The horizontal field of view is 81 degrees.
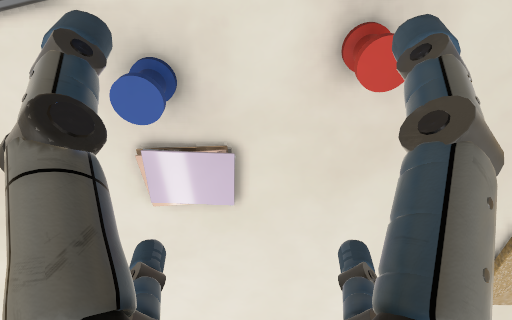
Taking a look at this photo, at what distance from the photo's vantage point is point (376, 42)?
0.869 feet

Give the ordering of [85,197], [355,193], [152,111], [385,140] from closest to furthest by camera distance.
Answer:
[85,197] < [152,111] < [385,140] < [355,193]

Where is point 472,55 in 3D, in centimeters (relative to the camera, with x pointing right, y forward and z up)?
(23.7, 33.1, 11.4)

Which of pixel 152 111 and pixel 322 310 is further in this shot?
pixel 322 310

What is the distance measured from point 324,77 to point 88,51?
0.30m

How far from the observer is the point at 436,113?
61mm

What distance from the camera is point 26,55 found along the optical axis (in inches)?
13.03

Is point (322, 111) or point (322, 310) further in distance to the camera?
point (322, 310)

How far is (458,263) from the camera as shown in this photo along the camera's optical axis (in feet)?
0.14

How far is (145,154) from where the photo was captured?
387mm

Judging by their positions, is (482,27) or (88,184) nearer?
(88,184)

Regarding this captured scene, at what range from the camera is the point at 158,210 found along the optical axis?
18.24 inches

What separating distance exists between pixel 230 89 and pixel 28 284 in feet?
1.07

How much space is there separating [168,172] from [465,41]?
0.38m

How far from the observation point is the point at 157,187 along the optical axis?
418mm

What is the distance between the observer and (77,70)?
0.07m

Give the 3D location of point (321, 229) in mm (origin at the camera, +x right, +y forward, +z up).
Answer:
(106, 487, -112)

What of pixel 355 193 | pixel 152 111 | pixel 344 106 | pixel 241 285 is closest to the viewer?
pixel 152 111

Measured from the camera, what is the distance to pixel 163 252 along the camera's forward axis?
15.1 cm

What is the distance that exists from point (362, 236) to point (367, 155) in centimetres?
16.2

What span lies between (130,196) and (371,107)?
35.5cm

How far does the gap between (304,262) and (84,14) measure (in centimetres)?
51.8

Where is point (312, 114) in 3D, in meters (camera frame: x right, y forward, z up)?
(0.069, 0.371, 0.056)
